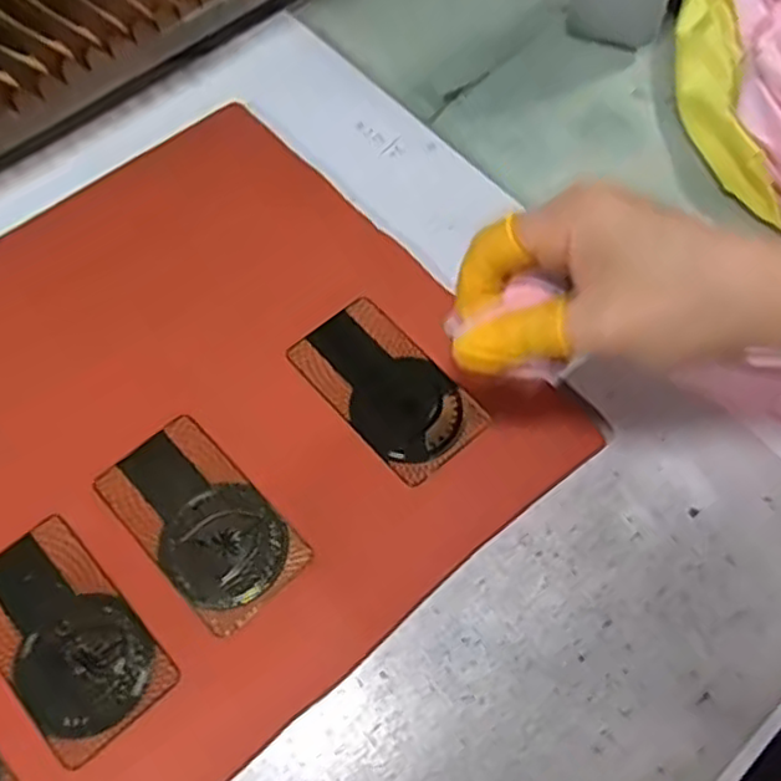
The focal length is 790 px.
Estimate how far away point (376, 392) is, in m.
0.345
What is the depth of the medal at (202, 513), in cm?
31.8
